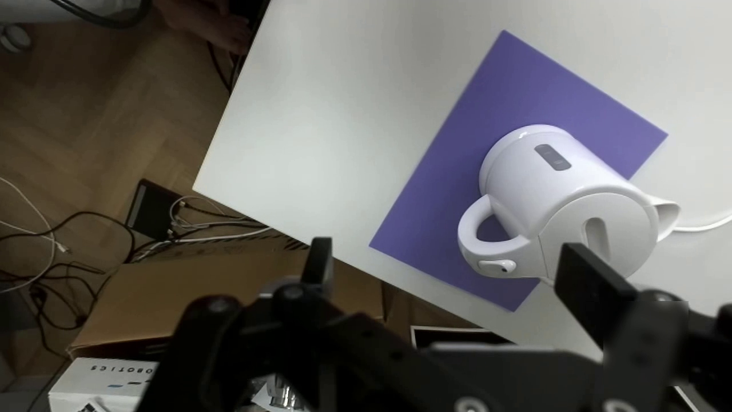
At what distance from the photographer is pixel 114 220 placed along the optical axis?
4.603 feet

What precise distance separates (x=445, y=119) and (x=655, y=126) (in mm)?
265

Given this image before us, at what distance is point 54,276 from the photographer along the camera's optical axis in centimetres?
149.5

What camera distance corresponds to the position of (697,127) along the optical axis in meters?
0.530

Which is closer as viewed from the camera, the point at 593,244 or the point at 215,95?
the point at 593,244

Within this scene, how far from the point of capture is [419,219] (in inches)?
23.18

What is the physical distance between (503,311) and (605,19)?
16.69 inches

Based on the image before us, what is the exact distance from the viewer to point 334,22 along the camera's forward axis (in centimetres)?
48.0

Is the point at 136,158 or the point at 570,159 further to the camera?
the point at 136,158

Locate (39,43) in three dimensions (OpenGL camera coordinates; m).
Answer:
(-0.914, 0.459, -1.168)

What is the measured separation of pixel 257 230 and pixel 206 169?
876mm

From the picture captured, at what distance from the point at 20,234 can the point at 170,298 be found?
76.6 centimetres

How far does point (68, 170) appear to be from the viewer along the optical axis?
1329 millimetres

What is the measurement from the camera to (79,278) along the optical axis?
150.1 centimetres

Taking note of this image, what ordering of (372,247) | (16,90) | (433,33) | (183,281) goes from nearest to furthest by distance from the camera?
(433,33)
(372,247)
(183,281)
(16,90)

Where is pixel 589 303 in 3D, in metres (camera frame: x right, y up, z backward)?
(0.073, -0.031, -0.138)

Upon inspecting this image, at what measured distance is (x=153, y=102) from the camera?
1242 millimetres

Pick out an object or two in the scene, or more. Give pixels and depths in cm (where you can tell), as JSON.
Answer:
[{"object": "cardboard box", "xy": [199, 292]}, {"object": "small white switch", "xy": [497, 266], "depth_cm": 41.6}, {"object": "kettle", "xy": [529, 183], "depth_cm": 43.4}]
